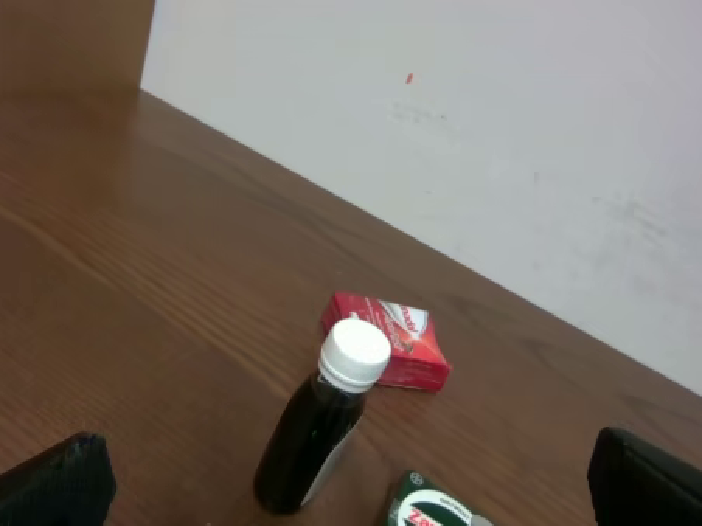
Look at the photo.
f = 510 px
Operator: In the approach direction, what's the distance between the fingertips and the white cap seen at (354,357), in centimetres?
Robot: 10.9 cm forward.
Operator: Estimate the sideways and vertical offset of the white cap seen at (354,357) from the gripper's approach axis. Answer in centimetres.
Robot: Aligning the claw with the white cap seen at (354,357) in the gripper's frame takes 0.7 cm to the right and 5.3 cm down.
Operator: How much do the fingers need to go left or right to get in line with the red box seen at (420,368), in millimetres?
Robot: 60 mm to the right to line up with the red box seen at (420,368).
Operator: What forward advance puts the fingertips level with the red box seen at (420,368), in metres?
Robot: 0.237 m along the approach axis.
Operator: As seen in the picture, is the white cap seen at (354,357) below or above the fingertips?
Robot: In the picture, the white cap seen at (354,357) is above the fingertips.
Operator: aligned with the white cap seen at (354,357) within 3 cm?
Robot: no
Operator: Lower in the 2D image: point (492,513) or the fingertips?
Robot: Point (492,513) is lower in the 2D image.
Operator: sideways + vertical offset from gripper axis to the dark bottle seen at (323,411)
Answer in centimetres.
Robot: Aligning the claw with the dark bottle seen at (323,411) in the gripper's own frame takes 0.6 cm to the left and 8.2 cm down.
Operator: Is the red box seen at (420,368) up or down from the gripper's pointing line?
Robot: In the gripper's frame, the vertical direction toward the red box seen at (420,368) is down.
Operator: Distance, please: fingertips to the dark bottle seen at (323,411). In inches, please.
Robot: The fingertips are 5.4 in from the dark bottle seen at (323,411).
